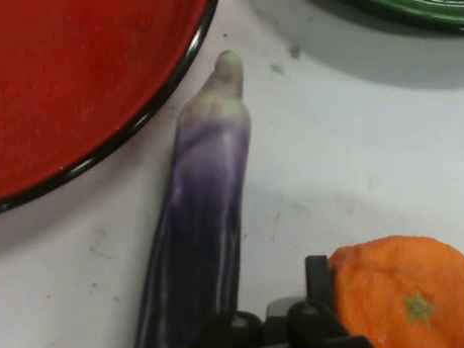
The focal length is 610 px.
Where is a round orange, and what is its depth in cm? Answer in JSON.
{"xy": [406, 308], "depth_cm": 15.5}
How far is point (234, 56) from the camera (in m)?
0.253
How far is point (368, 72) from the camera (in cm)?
27.3
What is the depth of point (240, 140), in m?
0.229
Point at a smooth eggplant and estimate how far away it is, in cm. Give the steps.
Position in the image: (201, 219)
Edges: (156, 228), (240, 241)
Size in the image = √((240 − 156)² + (241 − 228)²) = 85 px
Real size ≈ 3.1 cm
Distance from the camera = focal length × real size ÷ size in the image = 610 × 3.1 ÷ 85 = 22.2 cm
